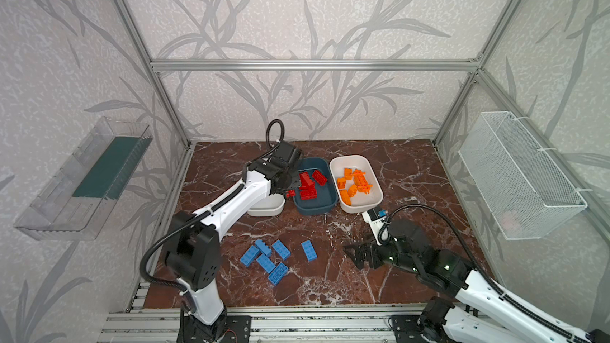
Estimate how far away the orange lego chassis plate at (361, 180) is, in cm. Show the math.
Edges: (354, 168), (368, 193)
Physical size ~ 11.2 cm
Size in pixels = sqrt((368 - 354)**2 + (193 - 168)**2) = 29 px
Focal length ~ 260 px
Distance = focal length * physical size / size in pixels = 260 * 11.2 / 29 = 100.4 cm
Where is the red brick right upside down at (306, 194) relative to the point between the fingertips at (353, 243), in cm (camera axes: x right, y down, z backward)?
-12.9, -11.1, -26.4
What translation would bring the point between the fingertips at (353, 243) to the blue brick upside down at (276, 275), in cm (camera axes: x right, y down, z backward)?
-22.8, 12.4, -7.8
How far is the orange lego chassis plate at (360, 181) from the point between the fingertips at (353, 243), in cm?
33.3
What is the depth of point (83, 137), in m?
0.692
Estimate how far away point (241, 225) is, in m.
0.965
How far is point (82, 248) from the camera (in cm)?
69.6
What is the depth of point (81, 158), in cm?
68.0
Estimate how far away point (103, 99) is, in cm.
76.4
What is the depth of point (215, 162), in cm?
115.6
